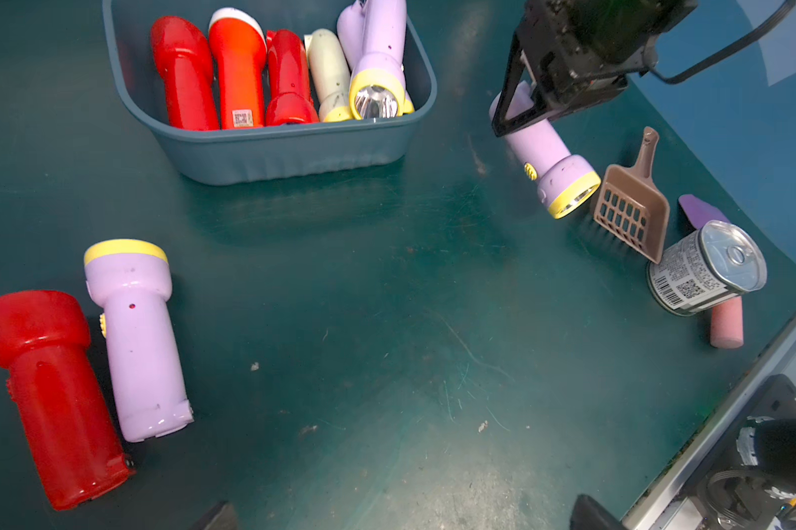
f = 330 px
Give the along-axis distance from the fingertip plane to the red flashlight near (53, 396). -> 82 mm ahead.
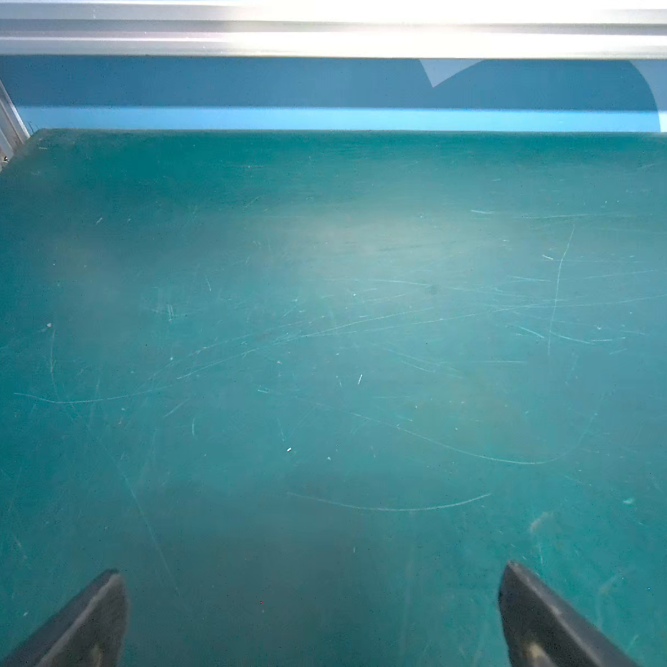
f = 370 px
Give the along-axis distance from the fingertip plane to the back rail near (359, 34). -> 294 mm ahead.
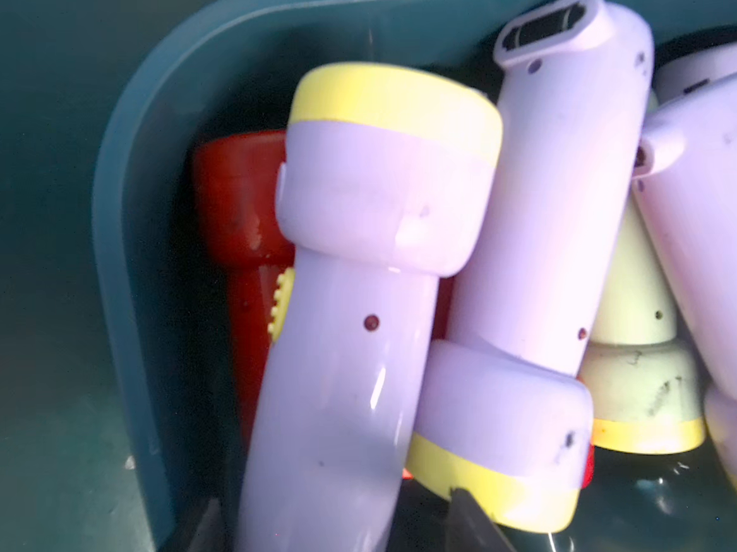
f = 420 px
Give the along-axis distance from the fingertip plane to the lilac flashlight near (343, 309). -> 9 mm ahead.
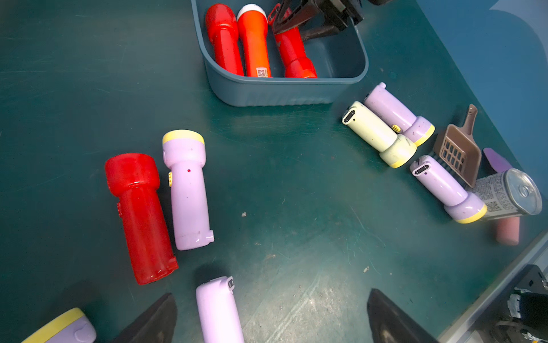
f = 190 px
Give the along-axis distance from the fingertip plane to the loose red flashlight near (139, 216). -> 83 mm ahead.
